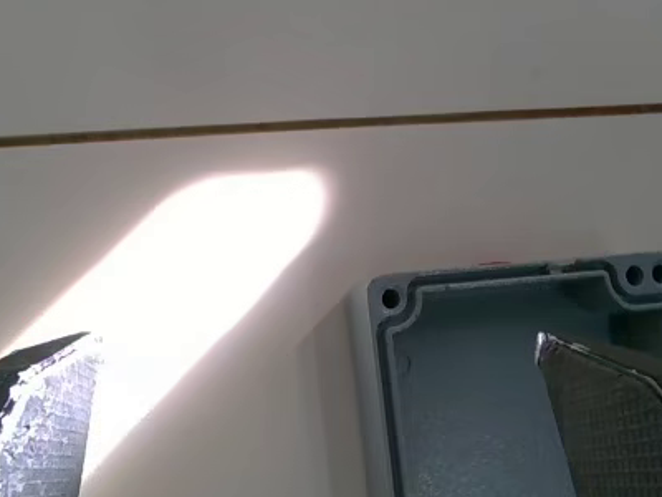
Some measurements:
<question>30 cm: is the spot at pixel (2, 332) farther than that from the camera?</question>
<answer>no</answer>
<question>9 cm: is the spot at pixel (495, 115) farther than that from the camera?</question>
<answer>yes</answer>
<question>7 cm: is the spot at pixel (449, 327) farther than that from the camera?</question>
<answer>yes</answer>
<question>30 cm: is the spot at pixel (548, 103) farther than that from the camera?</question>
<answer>no</answer>
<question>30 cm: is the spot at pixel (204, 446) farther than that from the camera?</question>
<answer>no</answer>
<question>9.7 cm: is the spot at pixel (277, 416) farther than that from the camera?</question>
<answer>yes</answer>
